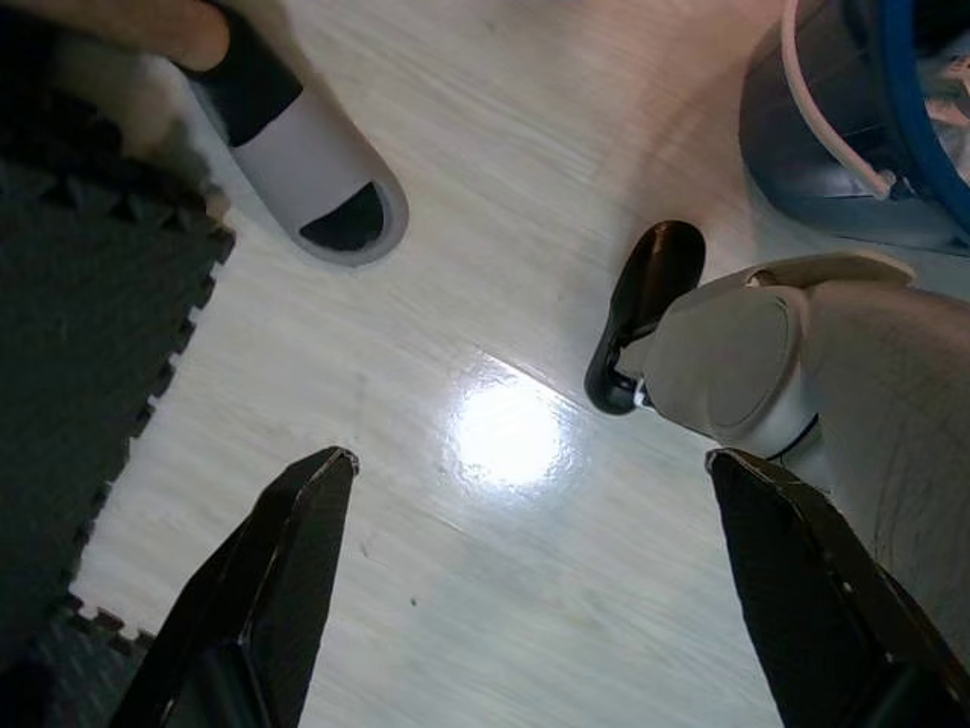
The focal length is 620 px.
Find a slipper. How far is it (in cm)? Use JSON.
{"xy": [314, 170], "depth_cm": 51.8}
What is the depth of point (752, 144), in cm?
52.2
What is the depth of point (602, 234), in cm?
57.6
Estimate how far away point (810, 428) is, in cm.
22.4
